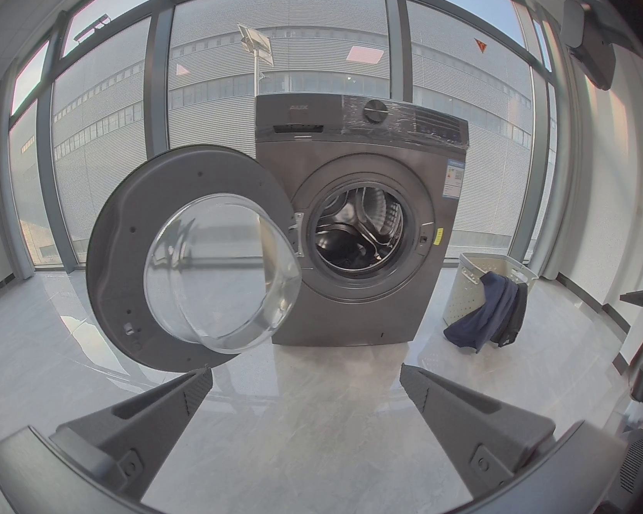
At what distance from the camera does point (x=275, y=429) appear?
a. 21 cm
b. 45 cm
b. 45 cm
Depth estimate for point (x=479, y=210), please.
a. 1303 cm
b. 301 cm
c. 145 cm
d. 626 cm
c. 145 cm
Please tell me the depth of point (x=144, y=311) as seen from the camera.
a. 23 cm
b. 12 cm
a. 23 cm
